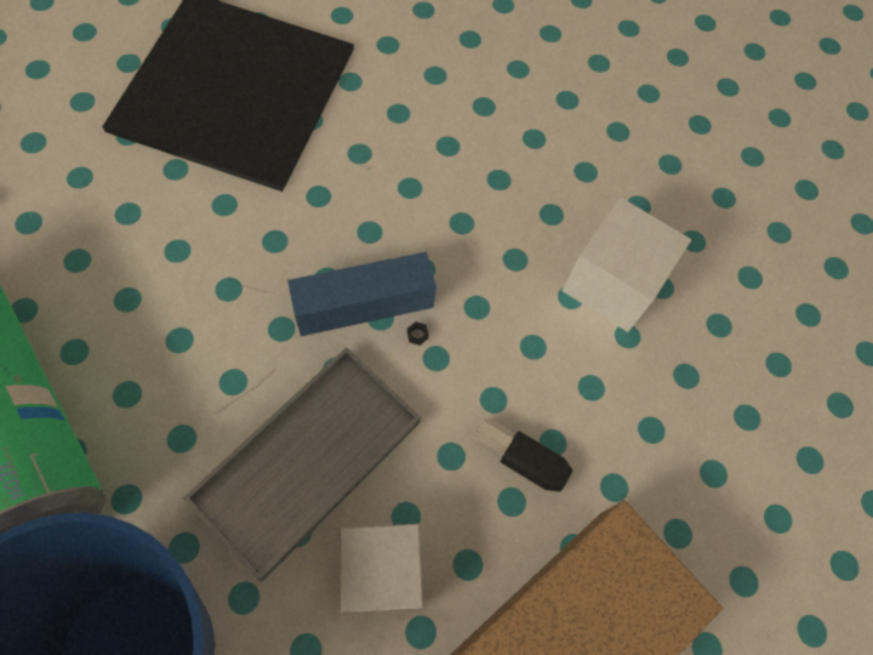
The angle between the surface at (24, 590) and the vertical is 10 deg.
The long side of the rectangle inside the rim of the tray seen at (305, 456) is 9.2 centimeters.
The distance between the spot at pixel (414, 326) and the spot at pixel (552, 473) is 9.4 centimeters.
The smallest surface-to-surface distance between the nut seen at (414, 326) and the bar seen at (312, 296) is 0.7 centimeters.
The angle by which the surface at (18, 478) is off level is 32 deg.
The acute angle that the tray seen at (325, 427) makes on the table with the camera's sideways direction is 47 deg.
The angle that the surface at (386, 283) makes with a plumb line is 90 deg.
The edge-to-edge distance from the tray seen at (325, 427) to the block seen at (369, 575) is 1.1 centimeters.
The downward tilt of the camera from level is 68 deg.
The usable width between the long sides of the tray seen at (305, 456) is 4.4 centimeters.
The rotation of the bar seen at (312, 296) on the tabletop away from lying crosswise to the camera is 15 deg.
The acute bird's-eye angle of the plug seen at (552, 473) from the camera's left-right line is 31 deg.
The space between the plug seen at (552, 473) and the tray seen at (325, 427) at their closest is 2.6 centimeters.
